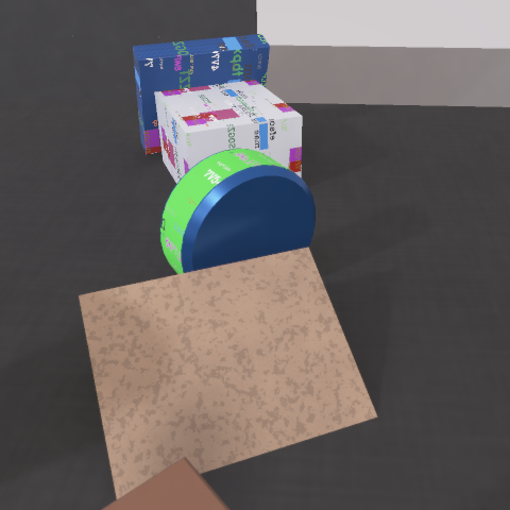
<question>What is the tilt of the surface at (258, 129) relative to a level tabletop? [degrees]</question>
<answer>89°</answer>
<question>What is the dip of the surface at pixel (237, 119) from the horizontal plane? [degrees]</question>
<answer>1°</answer>
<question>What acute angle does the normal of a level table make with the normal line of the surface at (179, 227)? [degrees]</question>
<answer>67°</answer>
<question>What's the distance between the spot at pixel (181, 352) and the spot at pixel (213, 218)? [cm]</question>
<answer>6.8 cm</answer>
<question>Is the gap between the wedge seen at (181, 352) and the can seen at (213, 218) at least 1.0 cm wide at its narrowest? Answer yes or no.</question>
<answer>no</answer>
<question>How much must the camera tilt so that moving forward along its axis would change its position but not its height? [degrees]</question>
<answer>33°</answer>
